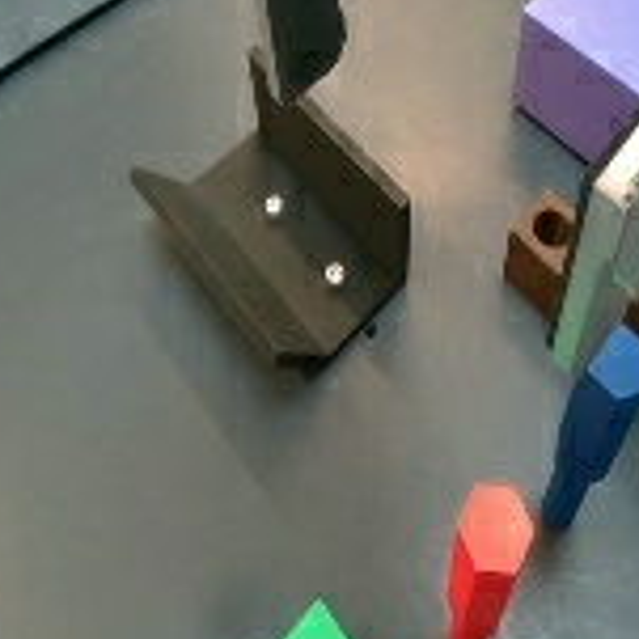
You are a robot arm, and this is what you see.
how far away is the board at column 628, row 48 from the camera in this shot roughly 33.7 cm
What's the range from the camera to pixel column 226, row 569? roughly 29.6 cm
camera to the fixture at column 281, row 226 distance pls roughly 36.7 cm
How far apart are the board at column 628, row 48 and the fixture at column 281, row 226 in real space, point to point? roughly 20.1 cm
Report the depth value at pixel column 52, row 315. roughly 36.5 cm
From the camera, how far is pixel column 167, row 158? roughly 40.7 cm
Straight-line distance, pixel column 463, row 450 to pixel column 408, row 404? roughly 3.2 cm
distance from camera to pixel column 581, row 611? roughly 27.1 cm
